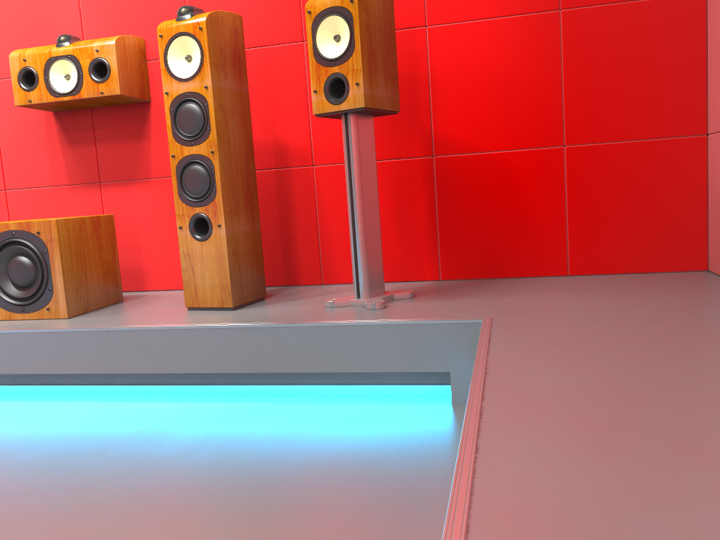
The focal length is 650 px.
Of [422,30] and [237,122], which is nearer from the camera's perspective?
[237,122]

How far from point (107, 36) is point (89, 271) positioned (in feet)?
3.55

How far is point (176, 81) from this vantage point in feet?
7.27

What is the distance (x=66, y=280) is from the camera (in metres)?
2.33

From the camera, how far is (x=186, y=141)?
7.32 feet

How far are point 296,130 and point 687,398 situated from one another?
1.96 meters

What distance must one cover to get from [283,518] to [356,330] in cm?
71

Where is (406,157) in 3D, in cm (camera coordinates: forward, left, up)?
(259, -19, 45)

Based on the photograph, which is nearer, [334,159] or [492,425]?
[492,425]

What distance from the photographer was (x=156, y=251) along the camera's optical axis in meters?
2.89

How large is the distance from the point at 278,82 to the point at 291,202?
1.62 feet

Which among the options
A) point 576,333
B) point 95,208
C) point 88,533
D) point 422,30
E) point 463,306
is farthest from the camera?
point 95,208

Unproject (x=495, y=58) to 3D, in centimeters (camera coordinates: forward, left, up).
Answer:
(247, -52, 81)

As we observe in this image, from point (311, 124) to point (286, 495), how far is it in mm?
1675

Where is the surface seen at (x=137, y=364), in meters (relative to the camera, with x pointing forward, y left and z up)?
(2.08, 0.72, -0.30)

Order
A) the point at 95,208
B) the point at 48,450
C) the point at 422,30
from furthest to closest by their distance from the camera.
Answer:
the point at 95,208
the point at 422,30
the point at 48,450

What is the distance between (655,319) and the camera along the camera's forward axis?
1677 mm

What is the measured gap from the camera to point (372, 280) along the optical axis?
2200mm

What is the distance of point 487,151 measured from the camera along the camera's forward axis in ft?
8.27

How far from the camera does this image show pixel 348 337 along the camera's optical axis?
1.92m

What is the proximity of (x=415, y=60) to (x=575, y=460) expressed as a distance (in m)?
1.98

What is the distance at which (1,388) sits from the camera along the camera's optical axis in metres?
2.40

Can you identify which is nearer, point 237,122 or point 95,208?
point 237,122
